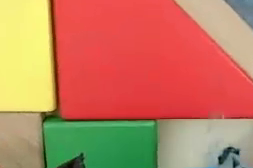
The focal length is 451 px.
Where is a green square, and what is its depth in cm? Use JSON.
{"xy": [99, 148], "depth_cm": 14.2}
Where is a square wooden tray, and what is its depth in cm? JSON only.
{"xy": [241, 48], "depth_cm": 13.1}
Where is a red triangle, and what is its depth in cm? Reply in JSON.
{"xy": [131, 33], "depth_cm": 13.2}
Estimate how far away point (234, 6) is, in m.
0.137
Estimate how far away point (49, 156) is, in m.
0.144
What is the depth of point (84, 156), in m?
0.143
